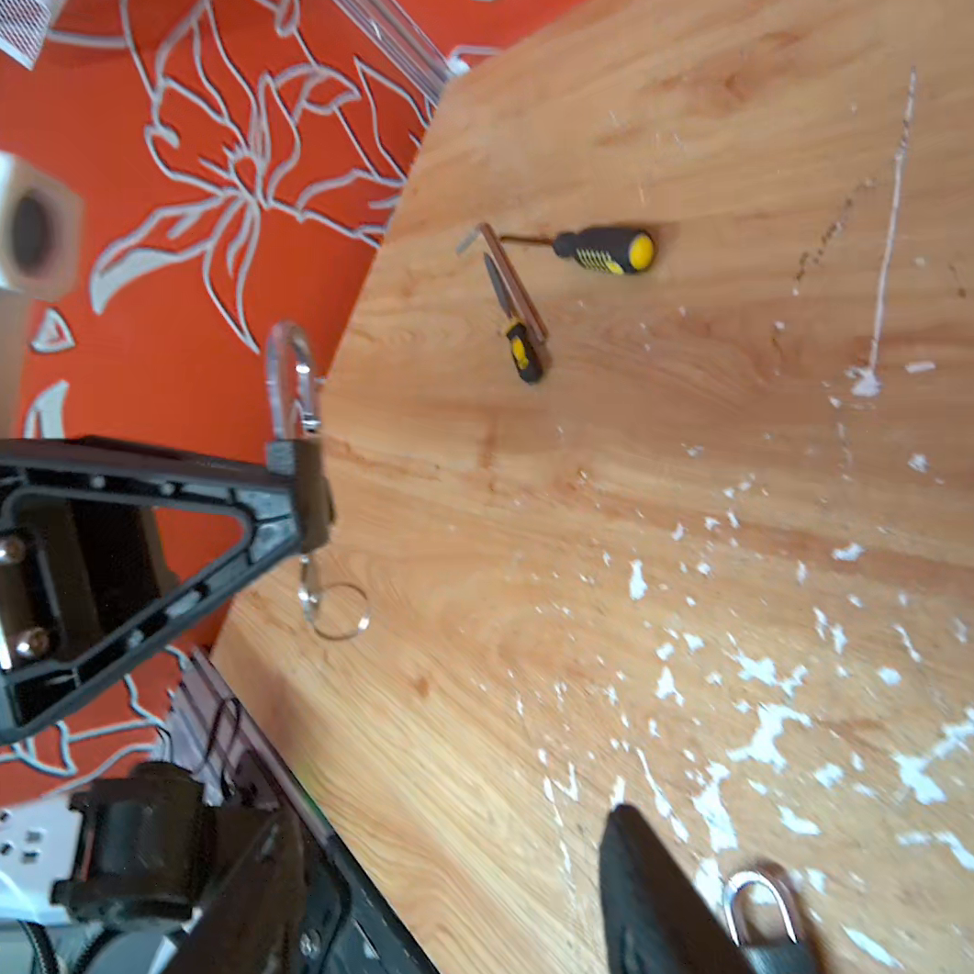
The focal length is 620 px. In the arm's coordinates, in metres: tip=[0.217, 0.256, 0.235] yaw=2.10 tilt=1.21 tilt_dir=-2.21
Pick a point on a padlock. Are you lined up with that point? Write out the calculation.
Padlock: at (784, 960)
Going straight down, the gripper lands at: (885, 875)
Gap right in the image ≈ -0.039 m
Gap up in the image ≈ -0.025 m
Image right, in the arm's axes = (cos(yaw), sin(yaw)) = (cos(2.10), sin(2.10)) = (-0.505, 0.863)
Image up, in the arm's axes = (-sin(yaw), cos(yaw)) = (-0.863, -0.505)
Move = gap right · image right + gap up · image up = -0.039 · (-0.505, 0.863) + (-0.025) · (-0.863, -0.505) = (0.041, -0.021) m
Target = tip + move = (0.217, 0.256) + (0.041, -0.021) = (0.258, 0.235) m
Length of the move = √(0.041² + (-0.021)²) = 0.046 m
Lined up (within 0.02 m)? 0.046 ≥ 0.02, so no
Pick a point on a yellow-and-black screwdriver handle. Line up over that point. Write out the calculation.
Yellow-and-black screwdriver handle: at (619, 249)
Going straight down, the gripper lands at: (885, 875)
Gap right in the image ≈ -0.034 m
Gap up in the image ≈ 0.329 m
Image right, in the arm's axes = (cos(yaw), sin(yaw)) = (cos(2.10), sin(2.10)) = (-0.505, 0.863)
Image up, in the arm's axes = (-sin(yaw), cos(yaw)) = (-0.863, -0.505)
Move = gap right · image right + gap up · image up = -0.034 · (-0.505, 0.863) + 0.329 · (-0.863, -0.505) = (-0.267, -0.195) m
Target = tip + move = (0.217, 0.256) + (-0.267, -0.195) = (-0.050, 0.061) m
Length of the move = √((-0.267)² + (-0.195)²) = 0.331 m
Lined up before moving (within 0.02 m)? 0.331 ≥ 0.02, so no
